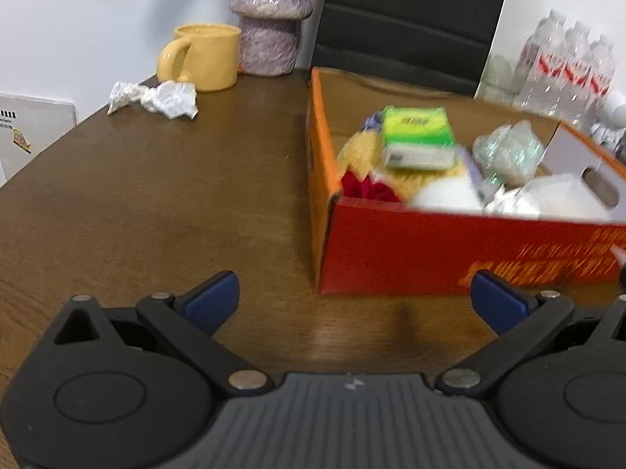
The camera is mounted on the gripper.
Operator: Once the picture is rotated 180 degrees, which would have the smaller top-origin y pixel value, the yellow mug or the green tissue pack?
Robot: the green tissue pack
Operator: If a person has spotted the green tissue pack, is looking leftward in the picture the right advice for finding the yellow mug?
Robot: yes
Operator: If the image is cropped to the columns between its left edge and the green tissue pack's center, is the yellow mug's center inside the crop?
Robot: yes
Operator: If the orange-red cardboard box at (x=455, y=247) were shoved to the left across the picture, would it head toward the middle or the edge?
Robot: the middle
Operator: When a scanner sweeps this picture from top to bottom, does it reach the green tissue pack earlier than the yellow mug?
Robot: no
